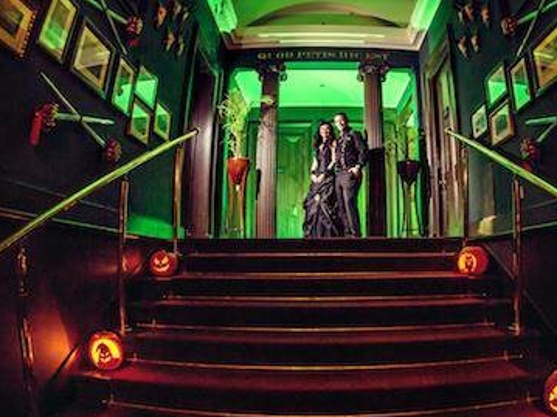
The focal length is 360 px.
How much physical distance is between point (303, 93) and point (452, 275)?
7.27 metres

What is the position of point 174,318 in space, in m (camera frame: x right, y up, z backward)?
(-0.67, -0.74, -2.49)

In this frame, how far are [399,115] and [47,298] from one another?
8.16 m

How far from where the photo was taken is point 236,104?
244 inches

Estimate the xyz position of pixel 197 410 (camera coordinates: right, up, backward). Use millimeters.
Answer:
(-396, -1032, -1849)

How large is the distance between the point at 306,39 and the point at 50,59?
517 centimetres

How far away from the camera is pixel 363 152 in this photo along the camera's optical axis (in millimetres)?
5132

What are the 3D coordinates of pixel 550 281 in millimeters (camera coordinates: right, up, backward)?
(1868, -499, -2168)

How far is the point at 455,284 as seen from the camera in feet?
8.14

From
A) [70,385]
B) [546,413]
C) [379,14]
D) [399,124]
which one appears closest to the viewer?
[546,413]

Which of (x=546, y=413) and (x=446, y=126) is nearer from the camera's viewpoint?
(x=546, y=413)

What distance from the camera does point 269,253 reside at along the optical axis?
3.07 meters

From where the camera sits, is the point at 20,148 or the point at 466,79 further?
the point at 466,79

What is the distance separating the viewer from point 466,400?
1.64 metres

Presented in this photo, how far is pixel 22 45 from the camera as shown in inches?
97.8

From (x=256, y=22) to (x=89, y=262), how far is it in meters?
5.97

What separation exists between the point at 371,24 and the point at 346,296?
6.33 m

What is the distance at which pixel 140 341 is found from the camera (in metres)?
2.25

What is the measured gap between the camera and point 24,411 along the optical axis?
1.97 meters

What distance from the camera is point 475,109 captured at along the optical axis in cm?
421

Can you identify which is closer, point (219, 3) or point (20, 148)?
point (20, 148)

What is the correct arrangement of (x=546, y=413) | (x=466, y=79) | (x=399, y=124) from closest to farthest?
(x=546, y=413) < (x=466, y=79) < (x=399, y=124)

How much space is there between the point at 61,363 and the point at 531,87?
13.1ft
